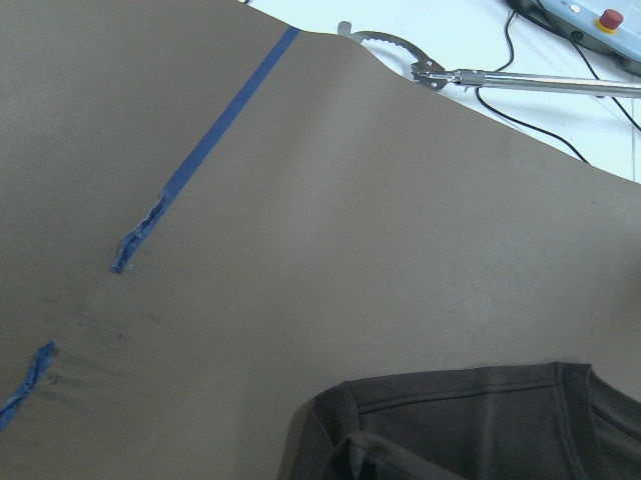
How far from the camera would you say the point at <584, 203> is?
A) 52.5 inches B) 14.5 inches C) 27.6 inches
B
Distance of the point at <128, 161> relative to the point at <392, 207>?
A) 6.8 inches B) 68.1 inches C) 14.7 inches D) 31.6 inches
A
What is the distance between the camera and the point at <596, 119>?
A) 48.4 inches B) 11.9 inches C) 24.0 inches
C
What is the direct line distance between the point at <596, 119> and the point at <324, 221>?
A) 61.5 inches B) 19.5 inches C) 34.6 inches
B
